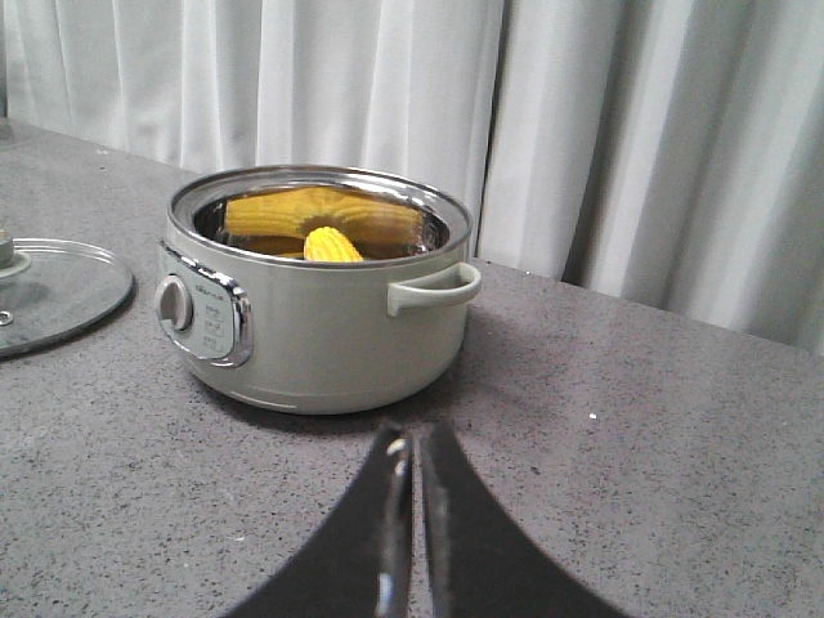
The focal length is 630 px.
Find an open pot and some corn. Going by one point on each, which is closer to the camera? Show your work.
Open pot: pixel (316, 310), depth ≈ 41.4 cm
Corn: pixel (334, 242), depth ≈ 53.2 cm
Compare the depths: 41.4 < 53.2
Closer: open pot
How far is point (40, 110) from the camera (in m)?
1.153
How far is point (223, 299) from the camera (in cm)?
41.8
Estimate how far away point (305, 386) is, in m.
0.436
